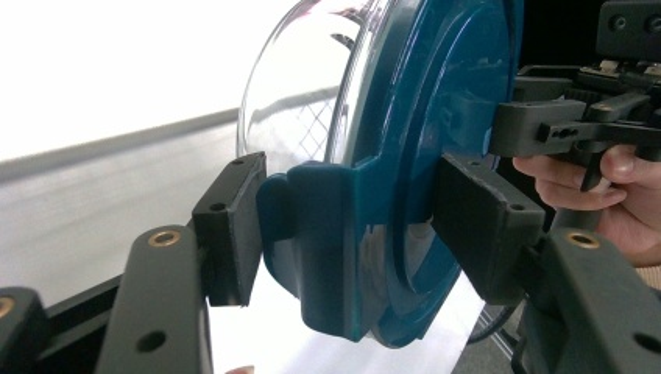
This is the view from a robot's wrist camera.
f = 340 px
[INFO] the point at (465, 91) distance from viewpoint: 12 centimetres
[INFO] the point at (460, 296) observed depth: 49 centimetres
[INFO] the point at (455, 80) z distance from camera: 11 centimetres
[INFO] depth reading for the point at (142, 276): 6 centimetres
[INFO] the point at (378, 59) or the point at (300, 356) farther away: The point at (300, 356)
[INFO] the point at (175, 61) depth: 44 centimetres
